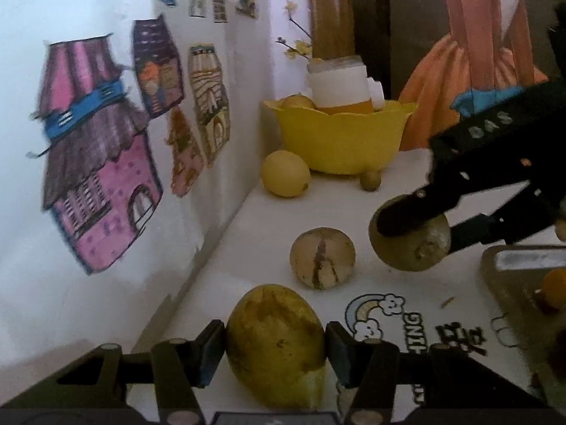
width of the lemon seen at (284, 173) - 5.9 centimeters
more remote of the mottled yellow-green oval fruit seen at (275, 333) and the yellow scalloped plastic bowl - the yellow scalloped plastic bowl
